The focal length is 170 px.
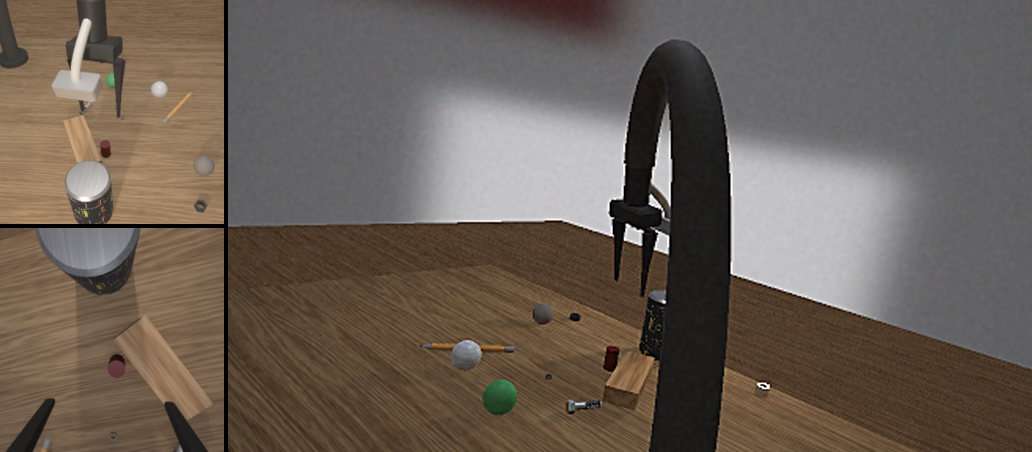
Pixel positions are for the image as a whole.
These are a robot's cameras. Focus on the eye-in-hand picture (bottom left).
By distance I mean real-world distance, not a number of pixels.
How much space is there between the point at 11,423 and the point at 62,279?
0.232 m

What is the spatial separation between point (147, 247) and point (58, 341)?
172 millimetres

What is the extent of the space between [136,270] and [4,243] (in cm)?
18.0

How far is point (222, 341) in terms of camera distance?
0.734 ft

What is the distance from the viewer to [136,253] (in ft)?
0.704

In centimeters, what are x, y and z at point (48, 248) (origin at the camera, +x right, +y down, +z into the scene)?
(-4.3, -6.3, 11.4)

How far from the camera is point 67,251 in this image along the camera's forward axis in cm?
11.4

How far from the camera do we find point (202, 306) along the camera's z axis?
219 millimetres

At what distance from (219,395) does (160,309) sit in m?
0.144

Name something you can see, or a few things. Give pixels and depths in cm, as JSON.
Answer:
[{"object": "block", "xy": [161, 367], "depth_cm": 20.7}, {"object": "cylinder", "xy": [117, 366], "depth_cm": 20.0}, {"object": "nut", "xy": [113, 434], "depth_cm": 24.5}, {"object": "can", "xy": [92, 255], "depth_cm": 11.3}]

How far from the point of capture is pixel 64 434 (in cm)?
25.5

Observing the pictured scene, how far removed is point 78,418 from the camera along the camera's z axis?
250mm

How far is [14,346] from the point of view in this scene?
24.0 centimetres

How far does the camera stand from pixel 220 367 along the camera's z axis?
22.8 centimetres

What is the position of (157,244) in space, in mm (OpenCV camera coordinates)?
(57, -120, 212)
